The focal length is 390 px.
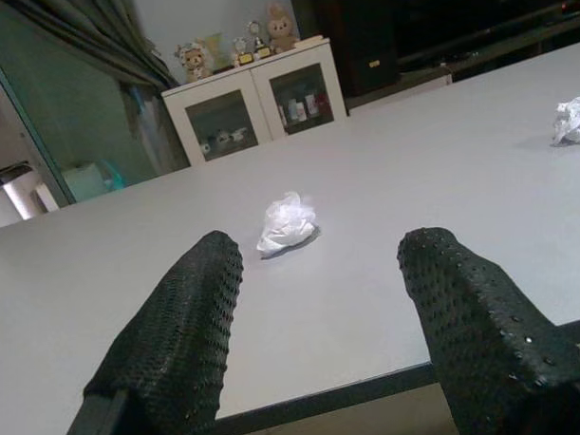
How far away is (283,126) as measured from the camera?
1336 mm

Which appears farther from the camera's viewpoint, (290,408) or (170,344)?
(290,408)

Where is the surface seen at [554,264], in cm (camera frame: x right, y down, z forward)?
(17.7, 3.1, 25.5)

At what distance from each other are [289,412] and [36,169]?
4.830 feet

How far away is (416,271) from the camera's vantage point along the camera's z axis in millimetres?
96

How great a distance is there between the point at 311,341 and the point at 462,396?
0.638 feet

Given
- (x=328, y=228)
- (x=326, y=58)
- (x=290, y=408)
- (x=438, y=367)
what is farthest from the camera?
(x=326, y=58)

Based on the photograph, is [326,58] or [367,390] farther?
[326,58]

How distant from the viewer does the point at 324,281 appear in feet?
1.036

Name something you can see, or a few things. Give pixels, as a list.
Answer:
- white glass-door cabinet (260,111)

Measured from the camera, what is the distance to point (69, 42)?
4.158 ft

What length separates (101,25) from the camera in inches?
49.87

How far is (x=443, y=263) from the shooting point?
0.266 ft

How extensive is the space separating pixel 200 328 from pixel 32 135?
1.566 meters

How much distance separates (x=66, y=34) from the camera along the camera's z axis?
1.252m

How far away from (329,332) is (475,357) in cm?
20.2

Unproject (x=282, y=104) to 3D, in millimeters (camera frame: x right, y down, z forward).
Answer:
(-26, -390, 1325)

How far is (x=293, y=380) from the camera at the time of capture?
236 millimetres
